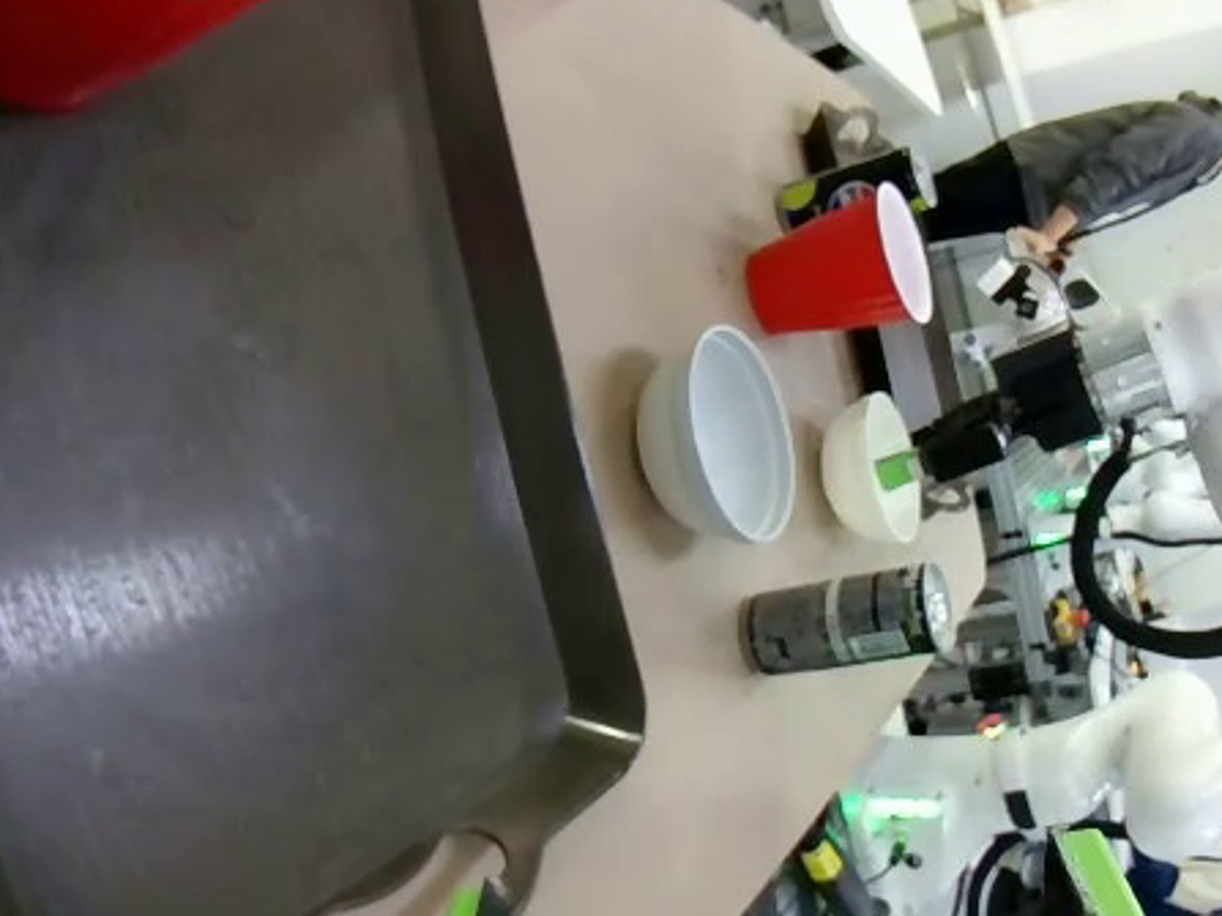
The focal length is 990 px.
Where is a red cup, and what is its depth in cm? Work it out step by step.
Location: (851, 272)
Endpoints: (831, 214), (844, 329)
Apparent size = sqrt((844 - 831)**2 + (329 - 214)**2) = 116 px
Real size ~ 7.1 cm
Depth = focal length * real size / apparent size = 990 * 7.1 / 116 = 60.6 cm
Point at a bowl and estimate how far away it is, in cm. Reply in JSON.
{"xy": [753, 477], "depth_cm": 54.2}
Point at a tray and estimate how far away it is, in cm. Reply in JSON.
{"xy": [250, 605], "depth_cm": 28.9}
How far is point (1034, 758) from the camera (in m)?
1.00
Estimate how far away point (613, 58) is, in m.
0.54
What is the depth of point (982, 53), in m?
3.16
